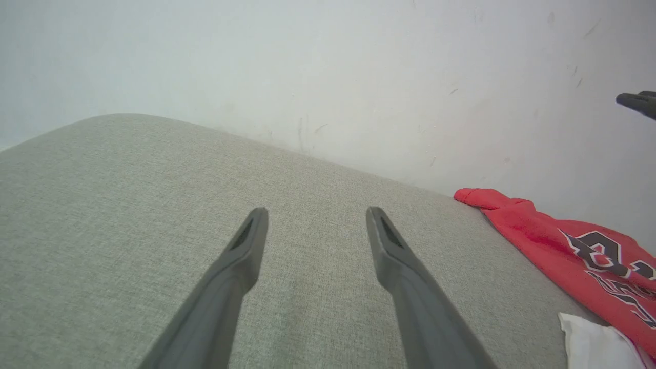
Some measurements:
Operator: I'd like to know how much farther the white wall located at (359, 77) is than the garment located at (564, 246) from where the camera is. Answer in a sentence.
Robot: I'd say 160mm.
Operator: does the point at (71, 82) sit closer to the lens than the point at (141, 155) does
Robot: No.
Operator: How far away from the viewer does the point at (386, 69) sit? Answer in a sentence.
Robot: That's 416mm.
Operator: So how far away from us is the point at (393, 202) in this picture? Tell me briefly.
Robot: Maybe 304mm.
